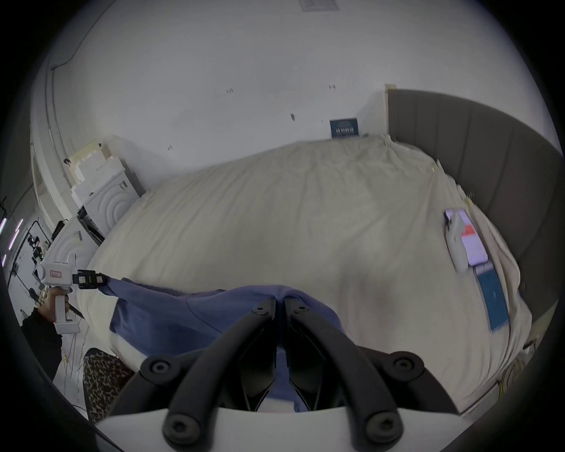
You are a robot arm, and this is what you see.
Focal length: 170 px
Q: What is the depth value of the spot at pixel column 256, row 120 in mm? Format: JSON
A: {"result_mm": 915}
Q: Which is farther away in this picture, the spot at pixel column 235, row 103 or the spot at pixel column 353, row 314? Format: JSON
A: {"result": "spot at pixel column 235, row 103"}
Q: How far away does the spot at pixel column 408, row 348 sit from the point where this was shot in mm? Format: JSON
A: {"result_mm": 158}
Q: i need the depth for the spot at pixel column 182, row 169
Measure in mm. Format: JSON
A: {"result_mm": 1175}
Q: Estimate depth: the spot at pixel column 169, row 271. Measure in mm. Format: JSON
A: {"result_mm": 391}
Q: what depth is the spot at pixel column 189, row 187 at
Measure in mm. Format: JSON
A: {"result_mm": 847}
